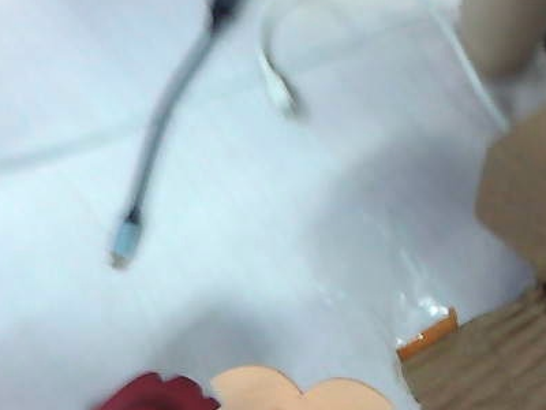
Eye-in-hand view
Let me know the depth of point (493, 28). Close to 367 millimetres.
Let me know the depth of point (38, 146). Close to 410 millimetres.
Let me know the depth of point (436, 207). Close to 373 millimetres.
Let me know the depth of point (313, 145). Close to 398 millimetres.
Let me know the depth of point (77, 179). Close to 398 millimetres.
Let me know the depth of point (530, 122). Close to 252 millimetres.
